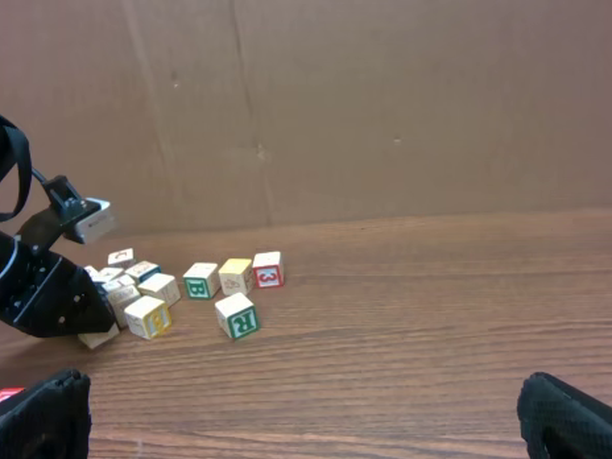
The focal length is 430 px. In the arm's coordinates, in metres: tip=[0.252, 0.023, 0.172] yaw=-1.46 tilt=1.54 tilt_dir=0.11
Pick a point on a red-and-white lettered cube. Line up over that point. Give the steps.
Red-and-white lettered cube: at (268, 265)
Going straight down, the gripper lands: below the picture
Offset right in the picture ≈ -0.074 m
Offset up in the picture ≈ 0.347 m
Picture right, in the arm's axes = (cos(yaw), sin(yaw)) = (cos(-1.46), sin(-1.46)) = (0.111, -0.994)
Picture up, in the arm's axes = (-sin(yaw), cos(yaw)) = (0.994, 0.111)
Move = offset right × picture right + offset up × picture up = -0.074 × (0.111, -0.994) + 0.347 × (0.994, 0.111) = (0.337, 0.112) m
Goal = tip + move = (0.252, 0.023) + (0.337, 0.112) = (0.589, 0.135) m
Length of the move = √(0.337² + 0.112²) = 0.355 m
Lined up already (within 0.02 m)? 0.355 ≥ 0.02, so no
